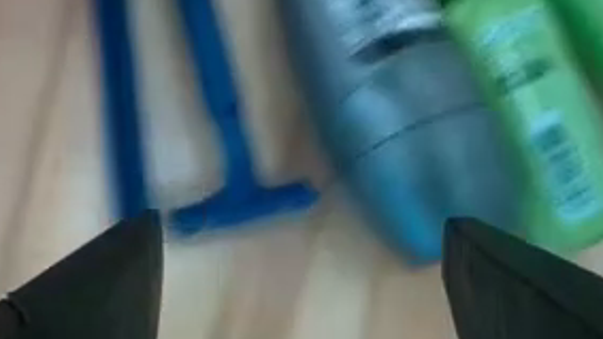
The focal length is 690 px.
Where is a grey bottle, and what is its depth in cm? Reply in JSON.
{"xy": [410, 128], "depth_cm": 17.3}
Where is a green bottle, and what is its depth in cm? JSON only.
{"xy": [499, 15], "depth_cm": 20.5}
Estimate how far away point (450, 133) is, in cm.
17.4
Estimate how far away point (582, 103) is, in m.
0.200
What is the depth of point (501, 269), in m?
0.087
